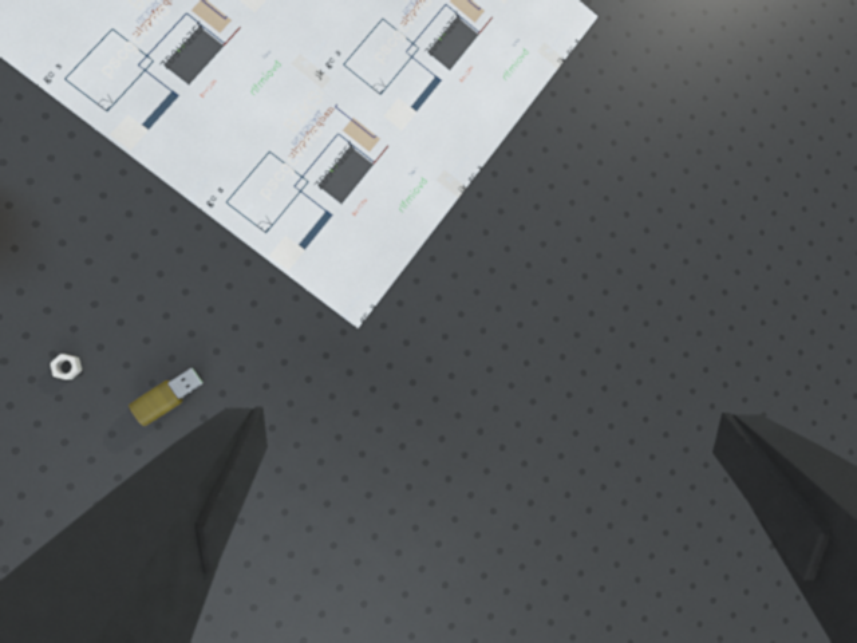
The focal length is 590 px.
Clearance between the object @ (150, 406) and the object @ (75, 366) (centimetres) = 2.6
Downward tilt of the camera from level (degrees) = 79
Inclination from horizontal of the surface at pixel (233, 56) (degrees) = 0
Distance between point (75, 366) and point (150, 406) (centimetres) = 3.7
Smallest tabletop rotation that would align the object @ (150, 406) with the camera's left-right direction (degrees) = 35
